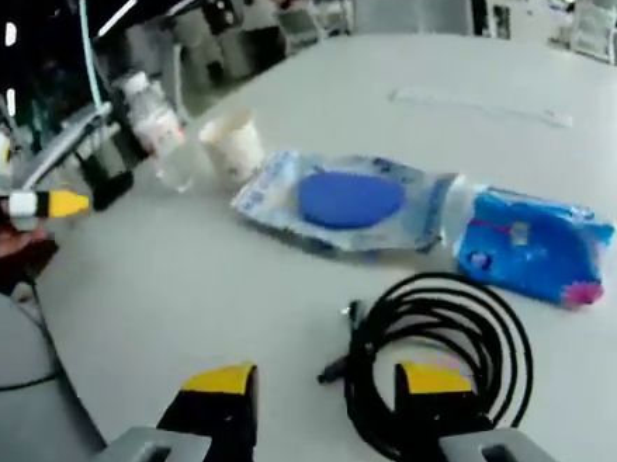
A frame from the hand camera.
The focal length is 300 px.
pixel (541, 108) depth (mm): 326
pixel (314, 250) depth (mm): 256
pixel (291, 121) depth (mm): 459
pixel (557, 236) depth (mm): 171
pixel (291, 166) depth (mm): 331
pixel (437, 99) depth (mm): 402
